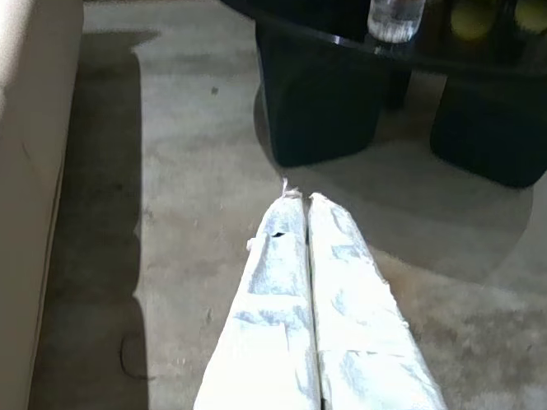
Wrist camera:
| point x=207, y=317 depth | 87.8 cm. |
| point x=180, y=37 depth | 161.9 cm. |
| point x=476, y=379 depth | 81.8 cm. |
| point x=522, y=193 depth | 115.5 cm. |
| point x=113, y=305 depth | 88.4 cm. |
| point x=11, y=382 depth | 53.6 cm. |
